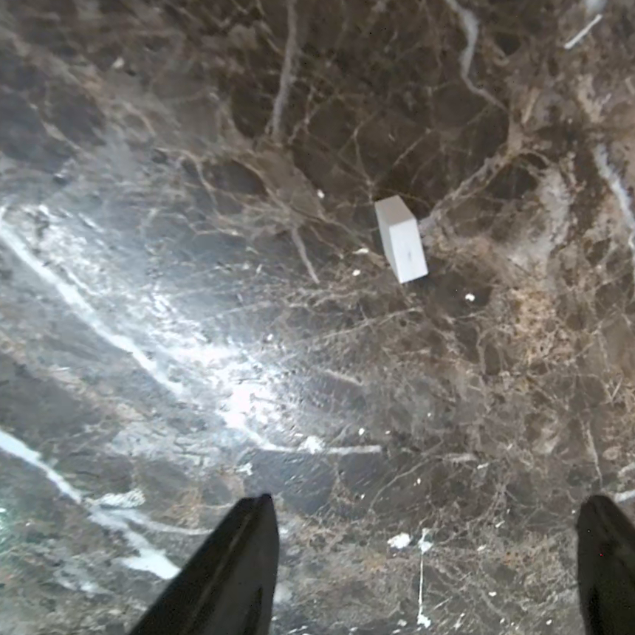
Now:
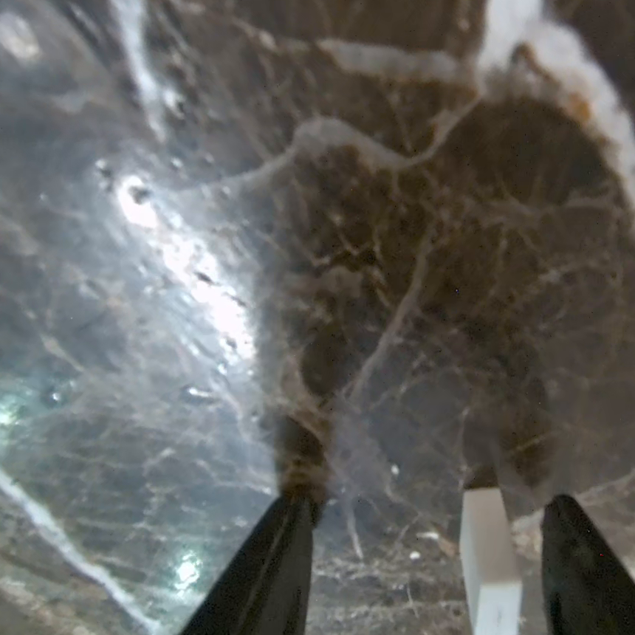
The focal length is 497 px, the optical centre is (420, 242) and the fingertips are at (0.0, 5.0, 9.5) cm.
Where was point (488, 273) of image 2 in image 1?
[337, 12]
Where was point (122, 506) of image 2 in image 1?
[132, 271]
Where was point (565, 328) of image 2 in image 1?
[402, 47]
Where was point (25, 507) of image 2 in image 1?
[58, 288]
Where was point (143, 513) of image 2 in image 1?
[148, 275]
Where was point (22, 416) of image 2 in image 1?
[41, 199]
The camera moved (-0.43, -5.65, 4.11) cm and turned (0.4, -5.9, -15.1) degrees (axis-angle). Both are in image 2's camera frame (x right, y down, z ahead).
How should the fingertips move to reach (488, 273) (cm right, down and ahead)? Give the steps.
Same point in image 1: (337, 12)
Lens distortion: small, but non-square pixels can throw off triangulation
Depth by eye ≈ 7.7 cm
Right of the camera = (x - centre x) × depth / focal length = (488 - 420) × 7.7 / 497 = 1.1 cm
Down from the camera = (y - centre y) × depth / focal length = (273 - 242) × 7.7 / 497 = 0.5 cm
From the fingertips = (right, down, depth) - fingertips = (1.1, 0.5, 7.7) - (0.0, 5.0, 9.5) = (1.1, -4.5, -1.8) cm
Is that point where the fingertips would close? no
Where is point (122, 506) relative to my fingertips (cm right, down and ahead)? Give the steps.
Same point in image 1: (132, 271)
Lens distortion: small
Without the rotation = (132, 271) rotated by (-0.4, 5.9, 15.1) degrees = (198, 207)
Shift in y = 207 - 506 = -299 px
Pixels from centre = 207 - 242 = -35 px
Depth = (focal length × move down - pixels from centre × move ahead) / shift = (497 × (-5.65) - (-35) × 4.11) / (-299) = (-2808.05 - (-143.85)) / (-299) = -2664.2 / (-299) = 8.9 cm
Right of the camera ≈ -5.4 cm
Down from the camera ≈ 4.5 cm
From the fingertips = (right, down, depth) - fingertips = (-5.4, 4.5, 8.9) - (0.0, 5.0, 9.5) = (-5.4, -0.5, -0.6) cm
Is that point where the fingertips would close? no
